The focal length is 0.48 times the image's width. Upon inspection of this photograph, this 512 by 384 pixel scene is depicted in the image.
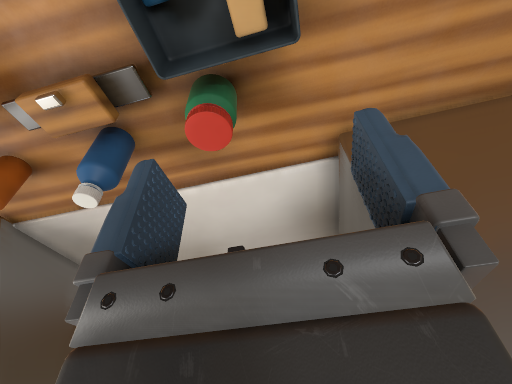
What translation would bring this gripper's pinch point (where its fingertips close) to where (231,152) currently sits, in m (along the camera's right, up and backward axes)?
(-0.044, 0.055, -0.312)

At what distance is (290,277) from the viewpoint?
0.202 feet

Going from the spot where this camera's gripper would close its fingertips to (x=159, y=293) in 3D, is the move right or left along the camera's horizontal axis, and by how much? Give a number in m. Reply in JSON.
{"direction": "left", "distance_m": 0.026}

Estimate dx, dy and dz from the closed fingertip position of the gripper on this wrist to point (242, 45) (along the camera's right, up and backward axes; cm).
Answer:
(-1.6, 15.3, -15.7)

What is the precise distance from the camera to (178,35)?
11.53 inches

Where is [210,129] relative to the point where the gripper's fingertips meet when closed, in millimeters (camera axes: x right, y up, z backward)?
(-55, 60, -169)

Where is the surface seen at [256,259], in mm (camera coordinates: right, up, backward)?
(0, -18, -67)

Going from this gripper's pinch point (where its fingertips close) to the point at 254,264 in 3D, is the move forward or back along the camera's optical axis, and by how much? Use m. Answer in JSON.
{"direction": "back", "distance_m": 0.064}

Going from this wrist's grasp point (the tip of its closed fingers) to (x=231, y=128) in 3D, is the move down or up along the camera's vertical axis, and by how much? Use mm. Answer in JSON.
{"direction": "up", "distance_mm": 61}

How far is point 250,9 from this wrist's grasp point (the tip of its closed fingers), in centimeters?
20.5

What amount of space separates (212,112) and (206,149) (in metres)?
0.053

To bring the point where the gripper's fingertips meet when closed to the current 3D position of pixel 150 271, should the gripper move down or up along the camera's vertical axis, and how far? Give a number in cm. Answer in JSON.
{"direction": "down", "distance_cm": 3.7}

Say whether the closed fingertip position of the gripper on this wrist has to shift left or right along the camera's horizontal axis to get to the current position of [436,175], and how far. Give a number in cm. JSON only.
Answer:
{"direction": "right", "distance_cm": 5.5}

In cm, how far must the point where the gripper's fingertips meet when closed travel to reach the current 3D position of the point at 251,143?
30.7

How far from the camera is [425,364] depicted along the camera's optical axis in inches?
1.76

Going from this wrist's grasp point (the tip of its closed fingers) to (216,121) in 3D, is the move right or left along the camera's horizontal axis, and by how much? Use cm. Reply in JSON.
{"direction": "left", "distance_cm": 4.6}

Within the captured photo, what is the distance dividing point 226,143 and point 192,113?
0.176 ft

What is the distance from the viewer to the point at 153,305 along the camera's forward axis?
0.066 meters

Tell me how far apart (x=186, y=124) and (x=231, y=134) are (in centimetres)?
5.3

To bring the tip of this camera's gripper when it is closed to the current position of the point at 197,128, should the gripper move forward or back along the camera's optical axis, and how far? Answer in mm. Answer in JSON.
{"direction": "forward", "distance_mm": 167}
